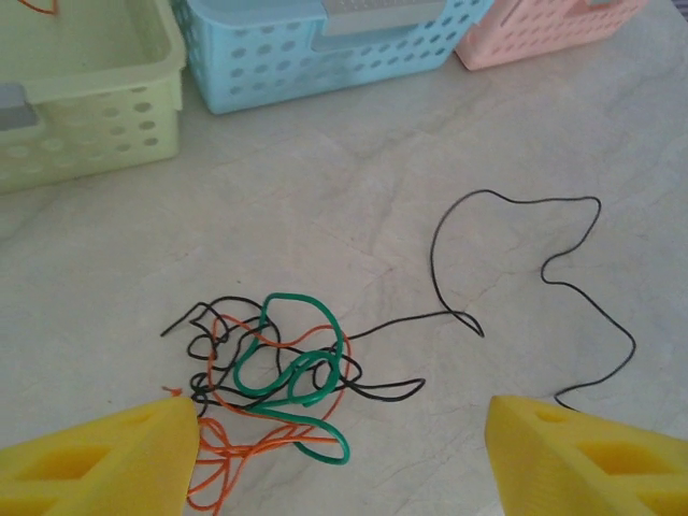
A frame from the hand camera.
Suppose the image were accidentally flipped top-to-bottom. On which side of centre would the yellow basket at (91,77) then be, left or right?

Left.

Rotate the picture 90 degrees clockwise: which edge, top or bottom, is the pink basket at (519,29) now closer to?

Bottom.

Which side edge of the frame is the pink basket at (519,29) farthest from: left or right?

Left.

